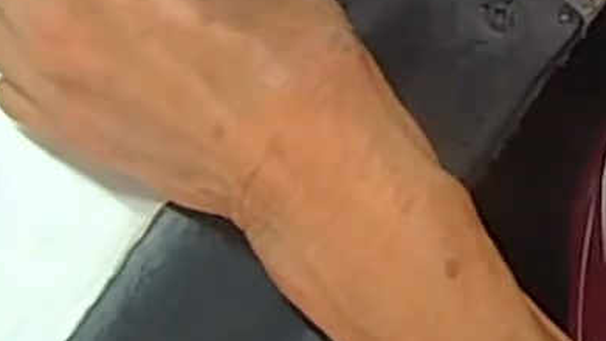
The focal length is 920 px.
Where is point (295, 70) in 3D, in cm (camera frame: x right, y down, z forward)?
(-0.2, -2.1, 19.2)

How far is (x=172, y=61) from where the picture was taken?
0.634 ft

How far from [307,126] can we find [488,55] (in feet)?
0.259

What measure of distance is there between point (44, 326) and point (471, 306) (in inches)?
4.26

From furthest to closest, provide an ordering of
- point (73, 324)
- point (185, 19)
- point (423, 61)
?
point (423, 61)
point (73, 324)
point (185, 19)

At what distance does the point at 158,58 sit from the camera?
193 millimetres

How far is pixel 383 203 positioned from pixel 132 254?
7.3 cm

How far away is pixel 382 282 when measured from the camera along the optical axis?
7.71 inches

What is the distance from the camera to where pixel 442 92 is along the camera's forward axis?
0.247 metres

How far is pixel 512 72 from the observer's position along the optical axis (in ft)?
0.818

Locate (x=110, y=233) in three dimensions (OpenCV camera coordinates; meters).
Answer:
(-0.050, 0.016, 0.237)

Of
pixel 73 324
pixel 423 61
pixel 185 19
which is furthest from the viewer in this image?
pixel 423 61

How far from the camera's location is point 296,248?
20.2 cm

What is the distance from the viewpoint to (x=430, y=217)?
194 mm

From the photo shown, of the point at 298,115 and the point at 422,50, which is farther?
the point at 422,50

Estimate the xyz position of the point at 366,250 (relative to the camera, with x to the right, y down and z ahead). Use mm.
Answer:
(13, 17, 195)

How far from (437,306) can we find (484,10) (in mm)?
97

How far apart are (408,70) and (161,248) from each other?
0.082 m

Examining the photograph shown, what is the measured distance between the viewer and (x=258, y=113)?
192 millimetres

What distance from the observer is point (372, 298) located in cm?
19.9

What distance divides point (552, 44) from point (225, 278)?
10.9 cm

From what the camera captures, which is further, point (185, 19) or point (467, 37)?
point (467, 37)
